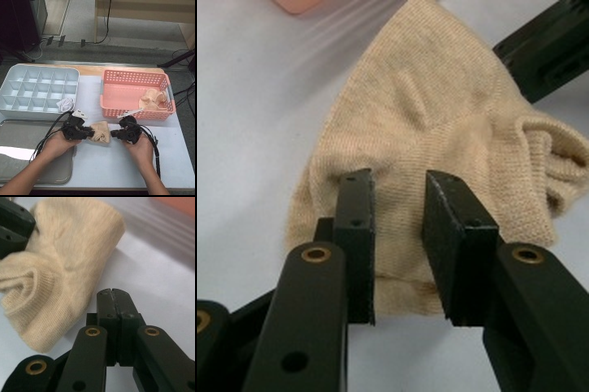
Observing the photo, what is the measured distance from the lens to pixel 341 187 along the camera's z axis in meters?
0.086

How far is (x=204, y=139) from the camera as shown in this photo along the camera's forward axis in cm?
11.3

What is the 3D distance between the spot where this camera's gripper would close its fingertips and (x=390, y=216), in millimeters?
14

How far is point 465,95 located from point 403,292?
2.38 inches

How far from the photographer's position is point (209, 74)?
122 millimetres

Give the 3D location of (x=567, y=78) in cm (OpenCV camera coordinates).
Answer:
(6.5, -4.4, 13.7)

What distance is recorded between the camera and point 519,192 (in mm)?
94

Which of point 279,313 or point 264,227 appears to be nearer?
point 279,313

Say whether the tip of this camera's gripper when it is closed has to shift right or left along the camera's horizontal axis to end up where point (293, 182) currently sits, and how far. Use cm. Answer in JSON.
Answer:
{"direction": "left", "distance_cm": 3.4}

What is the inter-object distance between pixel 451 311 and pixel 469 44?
0.074 meters

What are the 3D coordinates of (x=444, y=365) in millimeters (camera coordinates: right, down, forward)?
(16, 53, 113)

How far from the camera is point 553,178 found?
102 millimetres

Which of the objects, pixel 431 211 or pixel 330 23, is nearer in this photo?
pixel 431 211

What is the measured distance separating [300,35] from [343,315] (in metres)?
0.124

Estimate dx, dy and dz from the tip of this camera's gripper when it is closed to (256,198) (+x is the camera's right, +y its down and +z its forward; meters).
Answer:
(-0.045, -0.001, 0.000)

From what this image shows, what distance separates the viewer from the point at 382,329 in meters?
0.111

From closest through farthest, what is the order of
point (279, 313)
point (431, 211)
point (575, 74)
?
point (279, 313) → point (431, 211) → point (575, 74)

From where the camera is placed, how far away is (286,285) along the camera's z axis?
0.060 meters

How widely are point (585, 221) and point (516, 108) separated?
0.234 ft

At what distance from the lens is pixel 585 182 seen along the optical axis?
0.340 feet

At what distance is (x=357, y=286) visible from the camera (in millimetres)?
73

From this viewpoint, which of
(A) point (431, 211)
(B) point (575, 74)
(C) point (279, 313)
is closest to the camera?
(C) point (279, 313)

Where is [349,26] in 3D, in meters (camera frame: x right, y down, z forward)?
(-0.019, -0.073, 0.151)

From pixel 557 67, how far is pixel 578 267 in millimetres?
76

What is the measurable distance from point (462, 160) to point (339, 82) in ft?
0.217

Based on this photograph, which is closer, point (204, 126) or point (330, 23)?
point (204, 126)

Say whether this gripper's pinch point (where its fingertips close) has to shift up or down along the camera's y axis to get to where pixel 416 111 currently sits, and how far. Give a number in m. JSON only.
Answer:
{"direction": "up", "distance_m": 0.026}
